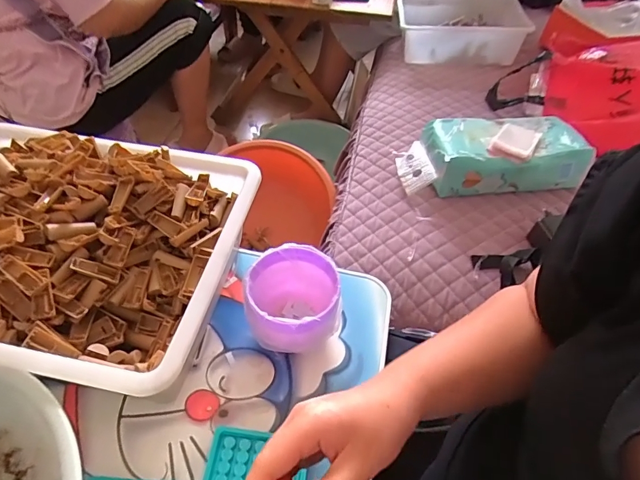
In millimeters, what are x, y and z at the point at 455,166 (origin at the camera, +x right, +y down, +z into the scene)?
(236, -130, 758)

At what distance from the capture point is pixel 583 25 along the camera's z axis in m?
1.184

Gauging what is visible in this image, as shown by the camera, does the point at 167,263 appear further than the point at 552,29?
No

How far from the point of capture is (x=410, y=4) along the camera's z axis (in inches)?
52.25

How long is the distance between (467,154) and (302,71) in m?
0.875

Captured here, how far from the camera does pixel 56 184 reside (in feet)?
1.604

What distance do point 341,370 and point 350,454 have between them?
24.3cm

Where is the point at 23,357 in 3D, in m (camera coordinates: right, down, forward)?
(-0.268, 0.106, 0.372)

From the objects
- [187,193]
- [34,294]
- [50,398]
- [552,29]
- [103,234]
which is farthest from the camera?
[552,29]

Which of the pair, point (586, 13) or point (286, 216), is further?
point (586, 13)

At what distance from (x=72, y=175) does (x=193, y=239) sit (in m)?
0.164

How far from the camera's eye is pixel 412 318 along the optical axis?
664 millimetres

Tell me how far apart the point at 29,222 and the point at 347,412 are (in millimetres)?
395

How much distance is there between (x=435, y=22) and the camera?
1397mm

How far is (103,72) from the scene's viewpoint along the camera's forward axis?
109.7 centimetres

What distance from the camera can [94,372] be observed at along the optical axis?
36.9 centimetres

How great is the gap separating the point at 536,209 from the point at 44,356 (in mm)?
771

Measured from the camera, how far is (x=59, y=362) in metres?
0.370

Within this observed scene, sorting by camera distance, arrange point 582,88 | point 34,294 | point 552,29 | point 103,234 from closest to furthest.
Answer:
point 34,294, point 103,234, point 582,88, point 552,29

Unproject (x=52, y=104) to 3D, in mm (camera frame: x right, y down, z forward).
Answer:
(-681, -345, 1051)

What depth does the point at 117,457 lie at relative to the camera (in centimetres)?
43.2

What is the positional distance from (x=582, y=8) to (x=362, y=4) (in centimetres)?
61.5
